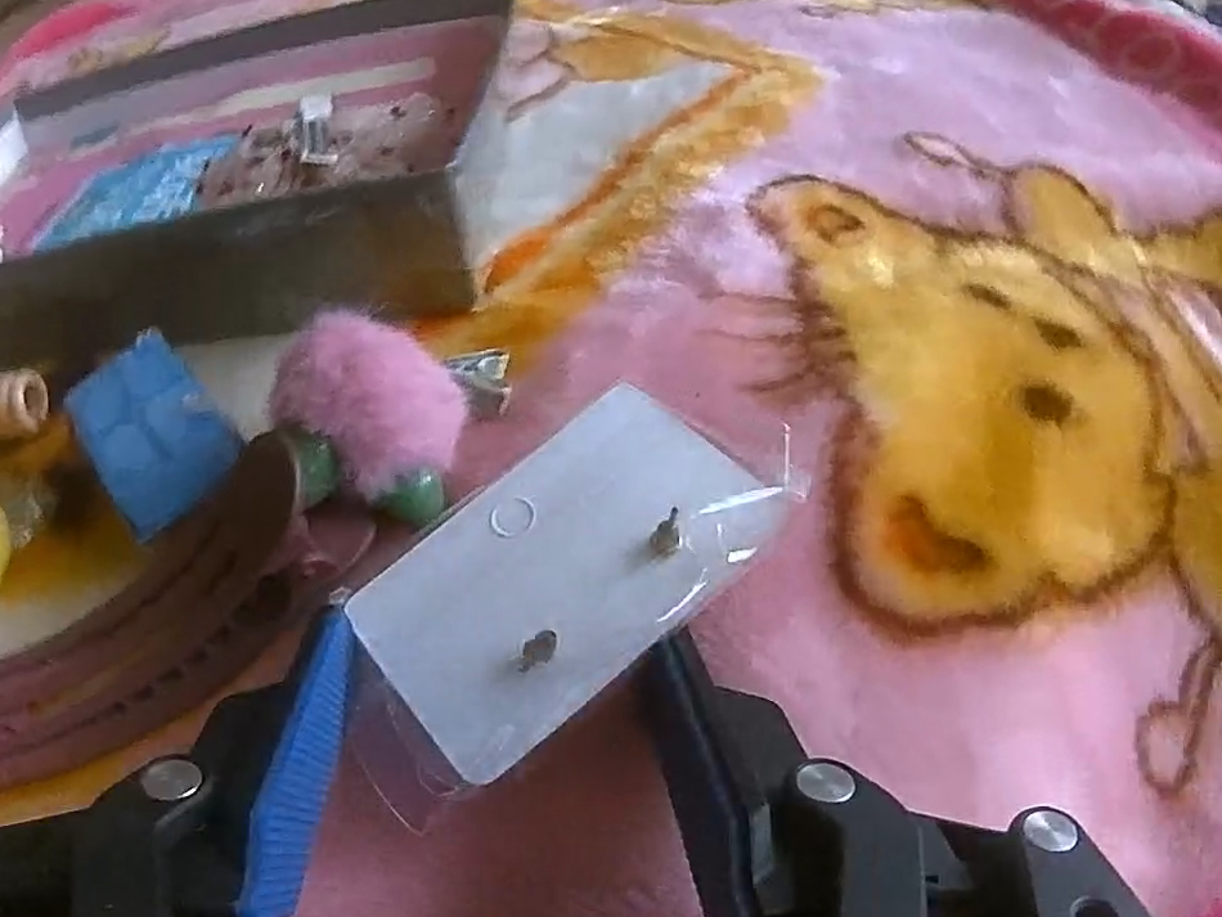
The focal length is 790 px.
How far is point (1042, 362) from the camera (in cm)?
14.6
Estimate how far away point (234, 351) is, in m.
0.204
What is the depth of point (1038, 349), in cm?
14.9
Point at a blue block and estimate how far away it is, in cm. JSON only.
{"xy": [157, 440], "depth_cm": 15.3}
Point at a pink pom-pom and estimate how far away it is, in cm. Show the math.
Location: (358, 382)
Endpoints: (296, 339), (448, 466)
Apparent size = sqrt((448 - 296)^2 + (466 - 339)^2) = 198 px
Actual size ≈ 3.7 cm
Distance from the camera = focal length * actual size / apparent size = 790 * 3.7 / 198 = 14.8 cm
